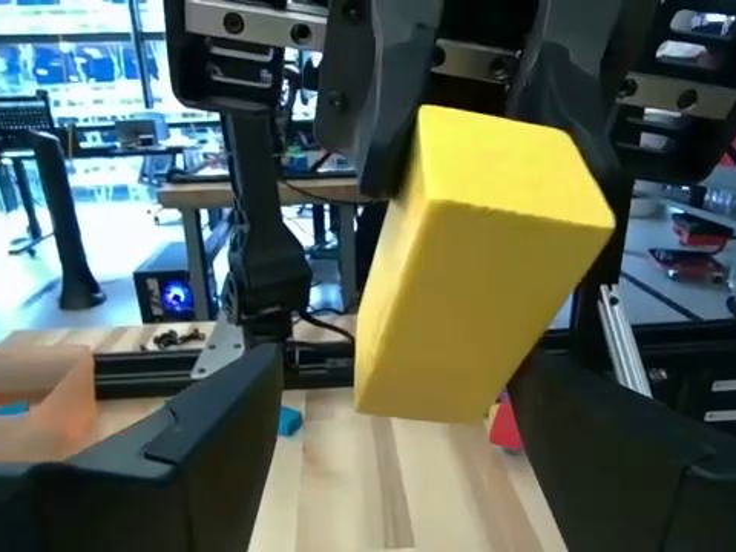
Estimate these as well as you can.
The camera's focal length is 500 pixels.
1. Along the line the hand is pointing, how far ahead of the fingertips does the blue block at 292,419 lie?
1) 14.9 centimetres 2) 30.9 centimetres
2
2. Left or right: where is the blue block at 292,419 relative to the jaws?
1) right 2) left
2
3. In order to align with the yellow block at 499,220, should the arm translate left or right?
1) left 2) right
2
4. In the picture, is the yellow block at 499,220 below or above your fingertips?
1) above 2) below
1
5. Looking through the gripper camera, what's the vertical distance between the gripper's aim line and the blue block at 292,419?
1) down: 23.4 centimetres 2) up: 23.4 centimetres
1
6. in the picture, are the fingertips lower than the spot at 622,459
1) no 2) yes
1
